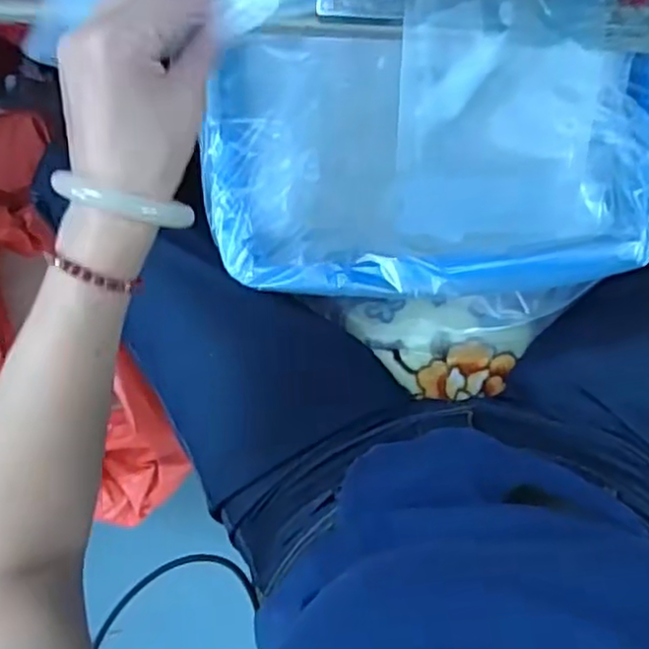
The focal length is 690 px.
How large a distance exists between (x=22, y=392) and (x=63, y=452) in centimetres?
3.7

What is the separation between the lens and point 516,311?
61.0 cm

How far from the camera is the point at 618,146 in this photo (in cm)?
53.4

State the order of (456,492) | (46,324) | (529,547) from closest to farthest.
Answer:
1. (529,547)
2. (46,324)
3. (456,492)

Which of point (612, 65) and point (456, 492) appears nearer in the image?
point (456, 492)

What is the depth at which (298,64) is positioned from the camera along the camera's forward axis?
586 millimetres

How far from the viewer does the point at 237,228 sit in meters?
0.557

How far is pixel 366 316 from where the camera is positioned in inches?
25.85

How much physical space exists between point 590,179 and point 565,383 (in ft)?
0.558

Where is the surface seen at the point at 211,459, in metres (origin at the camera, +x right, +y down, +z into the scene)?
(-0.097, 0.116, 0.589)

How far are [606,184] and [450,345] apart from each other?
0.189 metres

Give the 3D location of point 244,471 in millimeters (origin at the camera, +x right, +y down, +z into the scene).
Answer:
(-67, 125, 581)

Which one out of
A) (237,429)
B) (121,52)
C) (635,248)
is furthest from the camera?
(237,429)

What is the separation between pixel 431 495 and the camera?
42.7 cm

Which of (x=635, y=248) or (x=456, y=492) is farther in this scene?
(x=635, y=248)

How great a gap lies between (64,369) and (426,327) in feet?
1.180

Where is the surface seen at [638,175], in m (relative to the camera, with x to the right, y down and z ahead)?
(0.244, -0.115, 0.525)

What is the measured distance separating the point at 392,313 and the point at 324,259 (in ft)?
0.388

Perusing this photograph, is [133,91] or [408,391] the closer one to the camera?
[133,91]

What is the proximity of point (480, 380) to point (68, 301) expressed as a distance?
0.397 m

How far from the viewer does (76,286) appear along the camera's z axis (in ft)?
1.132

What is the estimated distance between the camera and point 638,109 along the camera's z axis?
1.727 feet

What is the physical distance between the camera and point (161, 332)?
1.934ft
